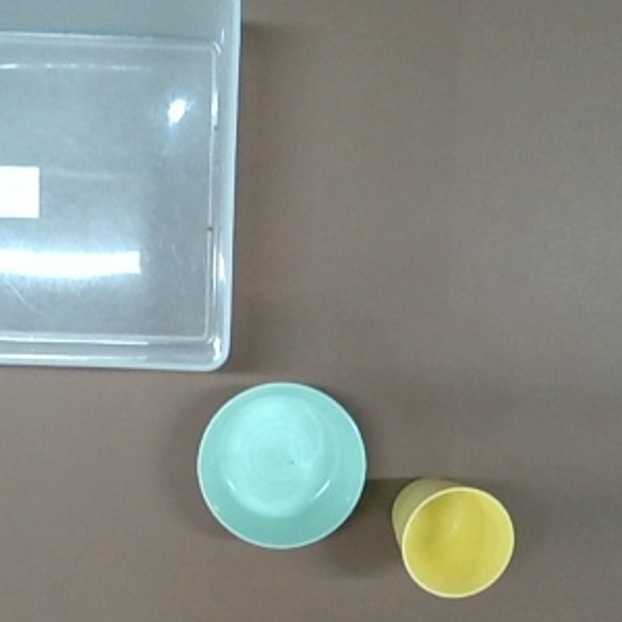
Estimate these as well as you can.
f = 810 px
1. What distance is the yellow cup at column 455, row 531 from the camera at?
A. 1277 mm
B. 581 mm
B
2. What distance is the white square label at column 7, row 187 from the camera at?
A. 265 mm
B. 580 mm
B
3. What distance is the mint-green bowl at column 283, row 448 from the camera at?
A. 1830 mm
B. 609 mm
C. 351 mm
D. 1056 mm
B
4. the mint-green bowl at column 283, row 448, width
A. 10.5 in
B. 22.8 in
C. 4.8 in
C
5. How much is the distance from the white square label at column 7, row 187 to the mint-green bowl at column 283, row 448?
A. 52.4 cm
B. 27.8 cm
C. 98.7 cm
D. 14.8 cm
B
